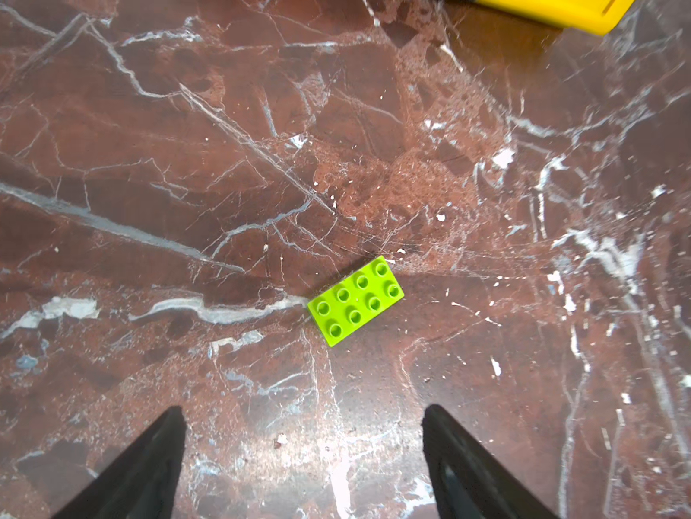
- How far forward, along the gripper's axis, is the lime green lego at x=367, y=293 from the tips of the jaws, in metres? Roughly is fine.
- 0.11 m.
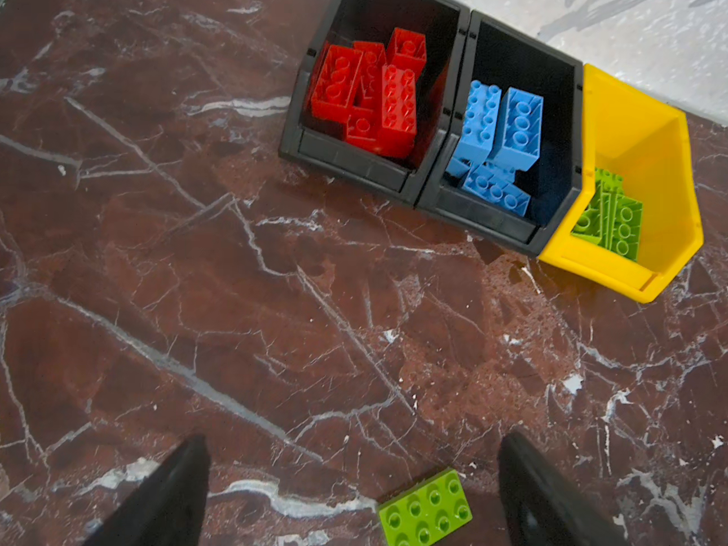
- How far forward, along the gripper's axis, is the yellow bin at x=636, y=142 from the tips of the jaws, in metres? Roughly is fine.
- 0.34 m.
